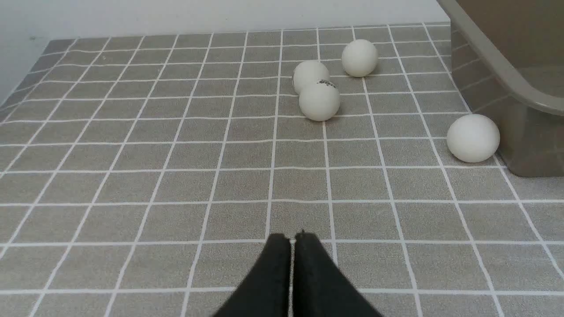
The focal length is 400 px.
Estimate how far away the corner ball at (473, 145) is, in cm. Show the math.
True span ≈ 4.2 cm
Opposite edges: (473, 113), (473, 163)
Apparent span = 163 − 113 = 50 px
Distance = focal length × true span ÷ apparent span = 400 × 4.2 ÷ 50 = 33.6 cm
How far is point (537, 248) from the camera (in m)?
0.284
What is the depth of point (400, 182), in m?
0.334
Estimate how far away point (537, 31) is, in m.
0.408
